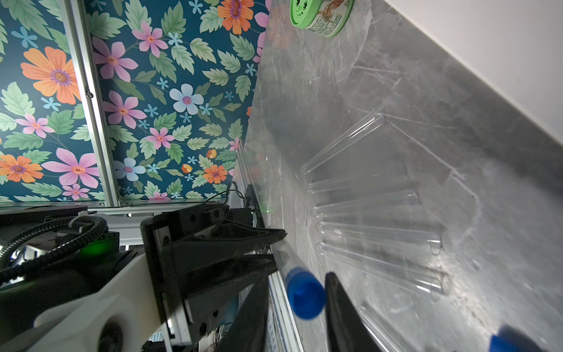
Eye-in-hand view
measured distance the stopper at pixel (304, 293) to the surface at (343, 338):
1.0 inches
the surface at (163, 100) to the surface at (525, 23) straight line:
27.8 inches
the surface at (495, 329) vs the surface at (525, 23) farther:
the surface at (495, 329)
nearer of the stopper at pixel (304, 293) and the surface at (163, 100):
the stopper at pixel (304, 293)
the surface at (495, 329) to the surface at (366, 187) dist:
4.8 inches
